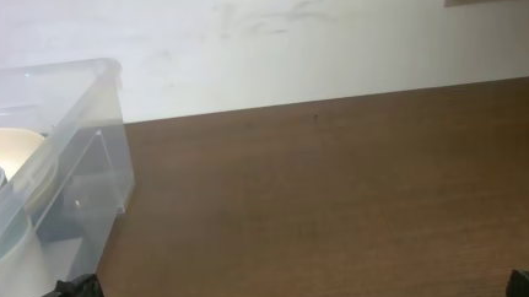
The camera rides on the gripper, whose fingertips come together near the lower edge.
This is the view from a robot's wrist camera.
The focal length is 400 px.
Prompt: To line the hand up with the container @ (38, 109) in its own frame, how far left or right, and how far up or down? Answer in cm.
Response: left: 27.6 / down: 6.5

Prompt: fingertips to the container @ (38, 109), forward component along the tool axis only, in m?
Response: 0.326

